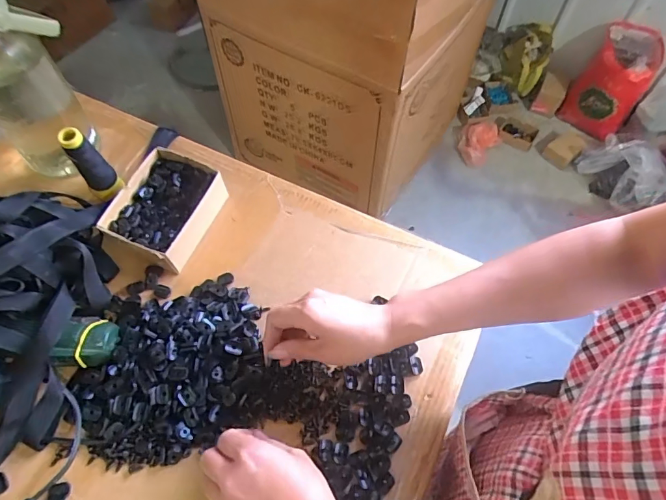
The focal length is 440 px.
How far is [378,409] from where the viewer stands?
1.471 feet

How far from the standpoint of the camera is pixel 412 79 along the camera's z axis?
1045mm

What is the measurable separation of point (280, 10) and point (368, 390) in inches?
35.94

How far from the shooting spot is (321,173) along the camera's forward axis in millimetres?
1445

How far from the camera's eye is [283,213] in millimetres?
576

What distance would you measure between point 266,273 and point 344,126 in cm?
77.2

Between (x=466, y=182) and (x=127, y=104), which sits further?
(x=127, y=104)

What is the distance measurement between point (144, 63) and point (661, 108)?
1.942 meters

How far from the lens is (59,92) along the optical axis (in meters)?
0.523

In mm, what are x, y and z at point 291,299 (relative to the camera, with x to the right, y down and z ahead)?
(-49, 59, 525)

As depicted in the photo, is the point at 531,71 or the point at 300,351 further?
the point at 531,71

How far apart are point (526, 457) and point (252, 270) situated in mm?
348

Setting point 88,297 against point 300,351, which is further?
point 88,297

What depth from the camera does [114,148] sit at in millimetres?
617

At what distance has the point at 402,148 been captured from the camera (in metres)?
1.415

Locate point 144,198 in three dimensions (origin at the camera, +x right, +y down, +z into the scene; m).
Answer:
(-0.235, -0.063, 0.546)

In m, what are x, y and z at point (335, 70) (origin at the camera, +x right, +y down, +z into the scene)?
(0.005, -0.421, 1.032)

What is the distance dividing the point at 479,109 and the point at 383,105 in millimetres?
886

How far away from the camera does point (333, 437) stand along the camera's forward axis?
44.1cm

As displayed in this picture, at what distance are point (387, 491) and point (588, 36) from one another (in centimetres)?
195.3

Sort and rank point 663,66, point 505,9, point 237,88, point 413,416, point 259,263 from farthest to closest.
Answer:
point 505,9 → point 663,66 → point 237,88 → point 259,263 → point 413,416

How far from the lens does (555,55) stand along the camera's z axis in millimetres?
1794

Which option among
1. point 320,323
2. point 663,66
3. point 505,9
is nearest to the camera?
point 320,323
